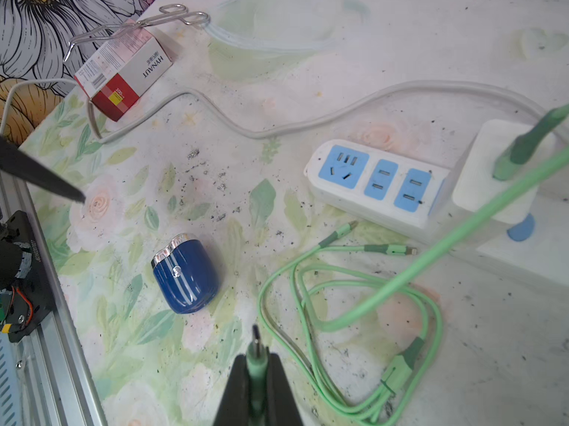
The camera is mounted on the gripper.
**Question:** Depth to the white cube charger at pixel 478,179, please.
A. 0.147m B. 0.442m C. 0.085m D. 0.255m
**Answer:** A. 0.147m

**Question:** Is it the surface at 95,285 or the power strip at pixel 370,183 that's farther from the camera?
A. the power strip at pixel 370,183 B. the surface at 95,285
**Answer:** B. the surface at 95,285

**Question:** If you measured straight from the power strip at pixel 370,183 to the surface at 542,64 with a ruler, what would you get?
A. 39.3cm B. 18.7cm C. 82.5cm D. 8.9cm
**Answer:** B. 18.7cm

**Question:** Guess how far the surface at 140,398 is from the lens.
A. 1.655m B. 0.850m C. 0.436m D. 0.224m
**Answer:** D. 0.224m

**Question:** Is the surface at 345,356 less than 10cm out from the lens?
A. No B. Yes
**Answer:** A. No

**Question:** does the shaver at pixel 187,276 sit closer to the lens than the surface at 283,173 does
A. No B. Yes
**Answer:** B. Yes

